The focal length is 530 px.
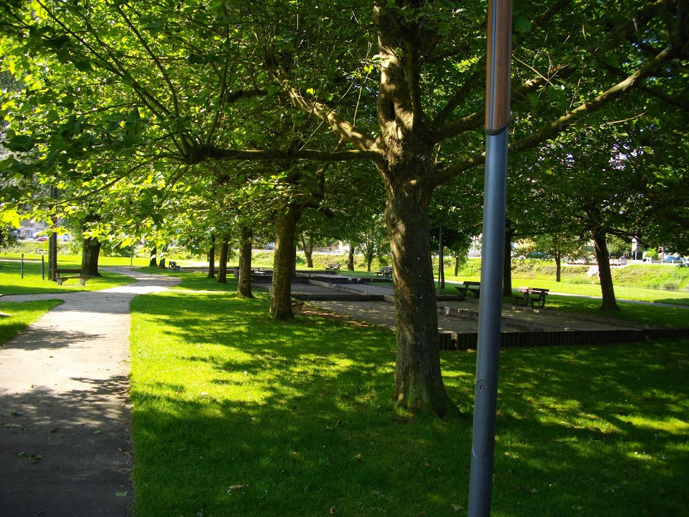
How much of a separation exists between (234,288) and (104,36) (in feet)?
58.0

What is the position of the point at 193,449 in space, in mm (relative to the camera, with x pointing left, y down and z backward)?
(1398, 1765, -4910)

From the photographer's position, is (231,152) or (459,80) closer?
(231,152)

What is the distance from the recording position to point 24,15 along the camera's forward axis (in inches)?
289

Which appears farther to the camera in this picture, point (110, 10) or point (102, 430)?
point (110, 10)

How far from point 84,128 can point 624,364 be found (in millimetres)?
9475

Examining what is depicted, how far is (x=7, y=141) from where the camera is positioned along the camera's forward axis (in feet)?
15.3

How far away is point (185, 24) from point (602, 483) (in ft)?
24.4

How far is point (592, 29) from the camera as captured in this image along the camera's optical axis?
5.66 metres

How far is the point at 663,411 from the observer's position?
22.6ft

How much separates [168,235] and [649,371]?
835 centimetres

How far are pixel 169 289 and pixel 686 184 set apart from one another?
1871cm

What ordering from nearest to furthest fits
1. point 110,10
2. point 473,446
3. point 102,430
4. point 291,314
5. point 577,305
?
1. point 473,446
2. point 102,430
3. point 110,10
4. point 291,314
5. point 577,305

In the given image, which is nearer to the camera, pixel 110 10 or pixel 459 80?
pixel 110 10

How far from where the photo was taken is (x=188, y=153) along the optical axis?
233 inches

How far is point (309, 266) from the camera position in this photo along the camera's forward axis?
52.4m

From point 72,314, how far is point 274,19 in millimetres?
9483

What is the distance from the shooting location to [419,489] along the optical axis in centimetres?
436

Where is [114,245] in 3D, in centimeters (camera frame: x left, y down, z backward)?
(352, -20, -812)

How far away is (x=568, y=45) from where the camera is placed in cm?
632

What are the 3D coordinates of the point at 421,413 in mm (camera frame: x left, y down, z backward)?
(-872, 1755, -6004)

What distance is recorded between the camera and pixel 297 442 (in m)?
5.19

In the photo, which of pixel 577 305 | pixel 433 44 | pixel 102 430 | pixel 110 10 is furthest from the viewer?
pixel 577 305
